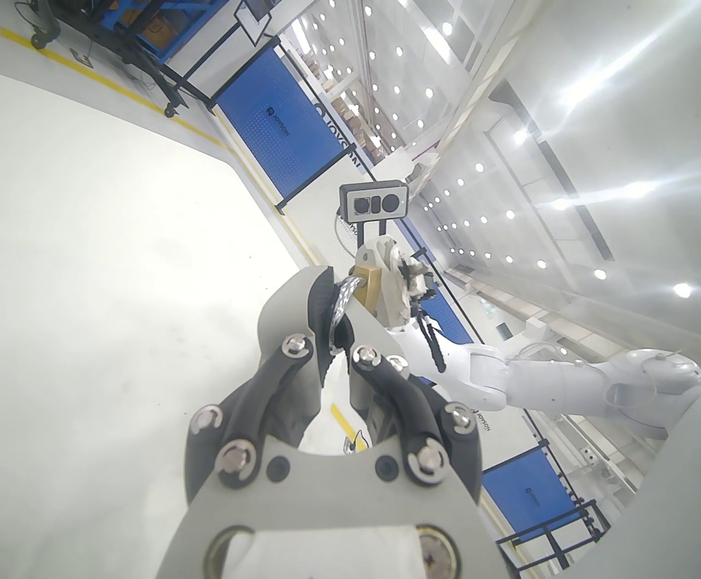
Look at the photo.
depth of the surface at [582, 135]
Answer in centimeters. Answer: The camera is 333 cm from the surface at [582, 135].
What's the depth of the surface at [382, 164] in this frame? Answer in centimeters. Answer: 658 cm, roughly.
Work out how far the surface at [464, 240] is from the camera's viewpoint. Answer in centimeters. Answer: 679 cm from the camera.
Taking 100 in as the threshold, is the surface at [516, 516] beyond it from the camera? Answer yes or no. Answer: Yes.
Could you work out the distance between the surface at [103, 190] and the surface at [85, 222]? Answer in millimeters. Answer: 64 mm
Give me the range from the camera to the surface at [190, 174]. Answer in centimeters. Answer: 49 cm or so.
